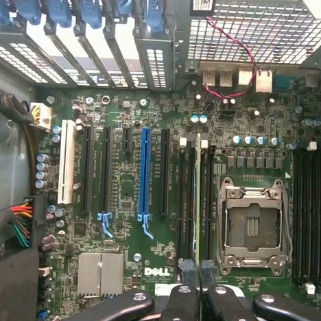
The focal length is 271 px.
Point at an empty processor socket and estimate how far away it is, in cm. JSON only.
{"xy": [252, 225], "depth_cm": 28.6}
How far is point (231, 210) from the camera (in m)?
0.29
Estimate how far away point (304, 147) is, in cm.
28.7
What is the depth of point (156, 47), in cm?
19.6
